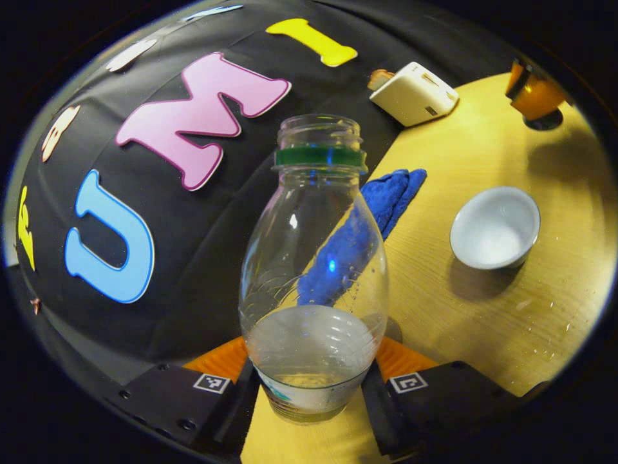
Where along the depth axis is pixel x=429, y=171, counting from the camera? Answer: Depth: 0.322 meters.
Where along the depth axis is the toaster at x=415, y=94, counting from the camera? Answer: Depth: 0.354 meters.
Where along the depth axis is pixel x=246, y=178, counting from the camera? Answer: Depth: 0.403 meters.
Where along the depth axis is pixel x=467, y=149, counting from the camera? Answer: Depth: 0.253 meters.
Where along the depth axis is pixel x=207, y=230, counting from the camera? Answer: Depth: 0.399 meters.
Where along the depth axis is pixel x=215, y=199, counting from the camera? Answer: Depth: 0.391 meters.
